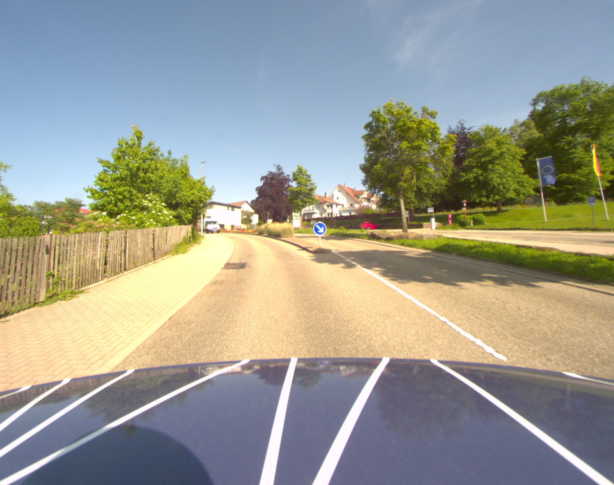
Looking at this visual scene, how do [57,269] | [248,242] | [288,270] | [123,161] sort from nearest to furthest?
[57,269], [288,270], [123,161], [248,242]

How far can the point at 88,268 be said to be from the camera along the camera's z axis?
238 inches

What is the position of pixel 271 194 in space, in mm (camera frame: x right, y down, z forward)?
(-10007, -13237, 73360)

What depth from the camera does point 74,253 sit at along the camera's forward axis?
557 centimetres

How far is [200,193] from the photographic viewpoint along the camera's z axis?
600 inches

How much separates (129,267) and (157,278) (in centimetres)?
99

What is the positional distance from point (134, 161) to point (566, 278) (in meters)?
16.4

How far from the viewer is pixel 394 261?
10549 mm

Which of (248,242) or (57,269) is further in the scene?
(248,242)

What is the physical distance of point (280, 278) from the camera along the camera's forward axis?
7.92 m

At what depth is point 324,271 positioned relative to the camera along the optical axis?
8.81 m

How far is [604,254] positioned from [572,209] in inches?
1469

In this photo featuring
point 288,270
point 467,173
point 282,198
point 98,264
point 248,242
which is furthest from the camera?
point 282,198

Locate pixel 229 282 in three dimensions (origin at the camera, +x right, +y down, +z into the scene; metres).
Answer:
(-2.19, 1.09, 7.61)

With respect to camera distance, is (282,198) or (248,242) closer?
(248,242)

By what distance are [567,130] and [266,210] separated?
63.3m

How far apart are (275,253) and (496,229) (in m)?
30.5

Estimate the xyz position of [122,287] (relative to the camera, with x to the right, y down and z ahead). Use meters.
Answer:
(-4.67, 1.13, 6.74)

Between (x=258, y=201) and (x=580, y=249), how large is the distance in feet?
230

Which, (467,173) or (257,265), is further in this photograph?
(467,173)

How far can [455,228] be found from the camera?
121 ft

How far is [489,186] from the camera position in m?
45.1

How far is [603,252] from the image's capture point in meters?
11.7
